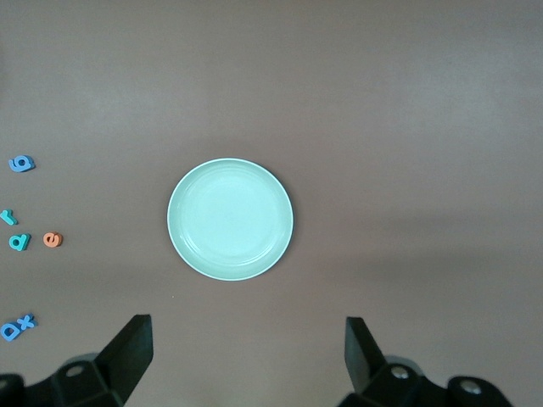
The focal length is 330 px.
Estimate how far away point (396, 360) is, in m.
0.577
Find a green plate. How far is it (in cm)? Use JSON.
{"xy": [231, 218], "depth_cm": 53.5}
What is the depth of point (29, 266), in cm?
56.3
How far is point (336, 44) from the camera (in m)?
0.493
